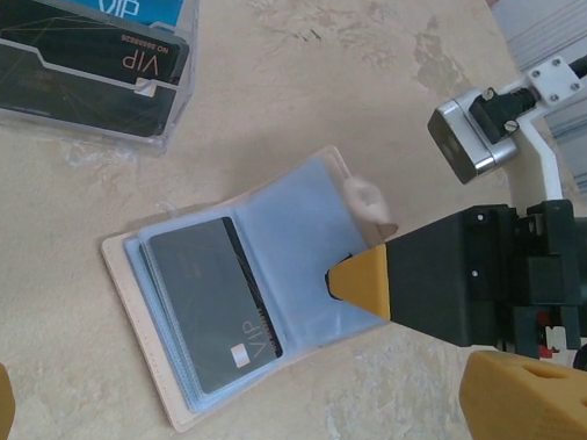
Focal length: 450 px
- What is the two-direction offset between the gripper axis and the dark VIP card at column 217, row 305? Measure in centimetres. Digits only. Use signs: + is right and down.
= -0.7, 8.4
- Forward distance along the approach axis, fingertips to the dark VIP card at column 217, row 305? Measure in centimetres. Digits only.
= 13.1
